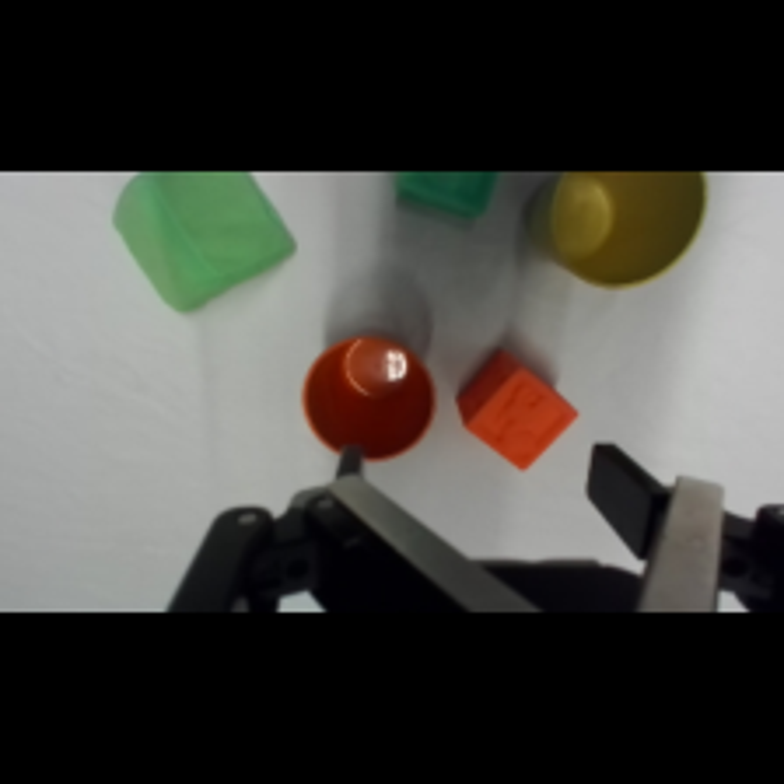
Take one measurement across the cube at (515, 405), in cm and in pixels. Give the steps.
Actual size ≈ 5.7 cm
Endpoints: (485, 440), (540, 377)
Size in the image = √((540 − 485)² + (440 − 377)²) = 84 px
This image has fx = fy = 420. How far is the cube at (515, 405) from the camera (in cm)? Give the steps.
Depth = focal length × actual size ÷ size in the image = 420 × 5.7 ÷ 84 = 28.5 cm
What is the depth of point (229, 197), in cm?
27.4
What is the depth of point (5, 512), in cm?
37.9
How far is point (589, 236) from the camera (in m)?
0.295
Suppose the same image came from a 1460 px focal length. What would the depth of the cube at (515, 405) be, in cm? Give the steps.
Depth = focal length × actual size ÷ size in the image = 1460 × 5.7 ÷ 84 = 99.1 cm
